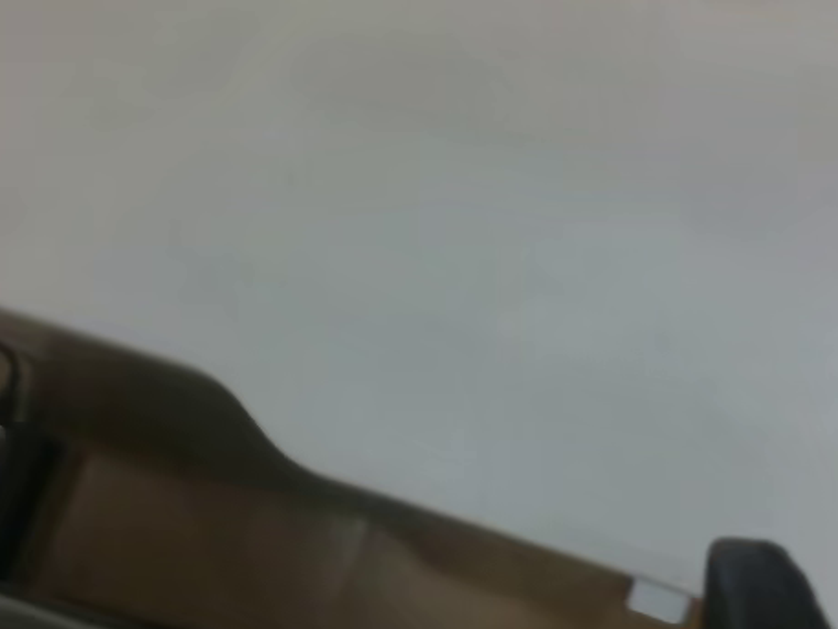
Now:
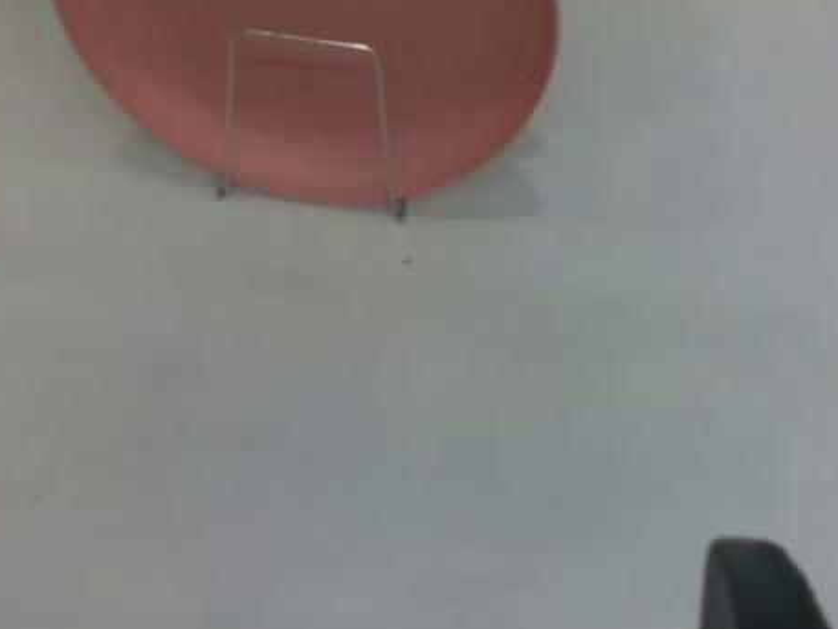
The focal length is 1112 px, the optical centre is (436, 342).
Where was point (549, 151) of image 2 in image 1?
out of view
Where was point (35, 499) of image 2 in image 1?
[280, 177]
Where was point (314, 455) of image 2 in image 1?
[554, 181]
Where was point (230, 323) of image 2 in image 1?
[490, 20]
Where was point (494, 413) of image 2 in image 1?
[752, 167]
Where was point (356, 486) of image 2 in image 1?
[591, 221]
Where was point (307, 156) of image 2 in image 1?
out of view
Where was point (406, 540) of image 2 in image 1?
[632, 285]
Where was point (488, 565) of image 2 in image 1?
[711, 327]
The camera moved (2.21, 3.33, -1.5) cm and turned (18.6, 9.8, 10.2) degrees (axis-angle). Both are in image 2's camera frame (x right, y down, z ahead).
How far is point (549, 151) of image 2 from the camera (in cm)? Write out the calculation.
In image 1: out of view, so can't triangulate
Depth by eye ≈ 55.4 cm
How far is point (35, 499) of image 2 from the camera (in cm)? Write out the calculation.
In image 1: (280, 177)
Lens distortion: small
With the camera's turn undone = (280, 177) rotated by (-18.6, -9.8, -10.2) degrees = (81, 591)
Parallax in y = 591 − 499 = 92 px
Pixels from centre = 591 − 342 = 249 px
Depth = (focal length × move down − pixels from centre × move ahead) ÷ parallax = (1112 × 3.33 − 249 × (-1.5)) ÷ 92 = (3702.96 − (-373.5)) ÷ 92 = 4076.46 ÷ 92 = 44.3 cm
